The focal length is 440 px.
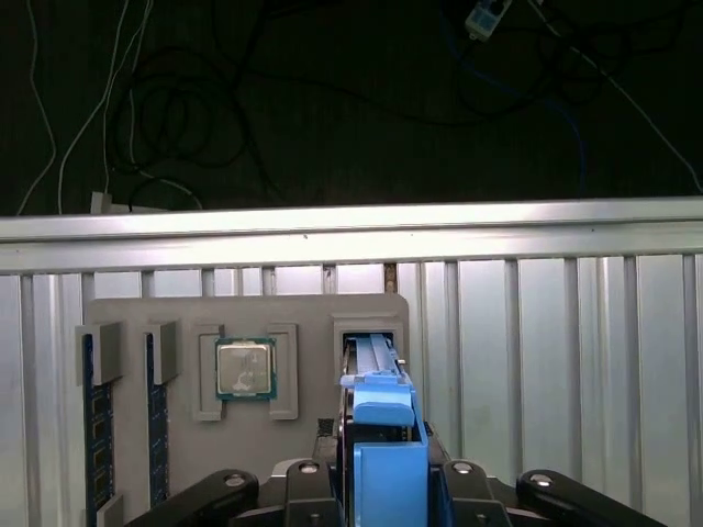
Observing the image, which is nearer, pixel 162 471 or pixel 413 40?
pixel 162 471

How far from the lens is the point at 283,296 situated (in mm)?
280

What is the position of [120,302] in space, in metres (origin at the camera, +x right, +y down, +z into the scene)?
(-0.149, 0.021, 0.278)

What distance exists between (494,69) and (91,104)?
1.057 meters

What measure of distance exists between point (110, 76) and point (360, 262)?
45.88 inches

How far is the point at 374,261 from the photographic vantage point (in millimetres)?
288

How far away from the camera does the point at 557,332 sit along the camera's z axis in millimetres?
289

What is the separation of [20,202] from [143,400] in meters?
1.152

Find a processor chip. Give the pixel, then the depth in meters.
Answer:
(243, 369), 0.266 meters

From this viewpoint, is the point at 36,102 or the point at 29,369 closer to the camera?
the point at 29,369

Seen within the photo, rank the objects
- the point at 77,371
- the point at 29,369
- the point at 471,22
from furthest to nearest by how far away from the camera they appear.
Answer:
1. the point at 471,22
2. the point at 29,369
3. the point at 77,371

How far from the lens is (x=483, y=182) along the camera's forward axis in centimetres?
112.1

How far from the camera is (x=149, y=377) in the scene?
258 millimetres

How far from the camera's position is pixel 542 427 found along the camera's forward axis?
28.8cm

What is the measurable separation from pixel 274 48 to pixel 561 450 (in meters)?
1.128

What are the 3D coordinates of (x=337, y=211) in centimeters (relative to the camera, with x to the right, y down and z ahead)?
(-0.9, -3.8, 28.6)

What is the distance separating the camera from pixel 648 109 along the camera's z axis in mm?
1130

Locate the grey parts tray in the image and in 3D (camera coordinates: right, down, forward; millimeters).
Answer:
(296, 314), at (-35, 29, 278)

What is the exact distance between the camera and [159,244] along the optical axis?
286mm

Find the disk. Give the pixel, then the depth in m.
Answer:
(371,360), 0.191 m
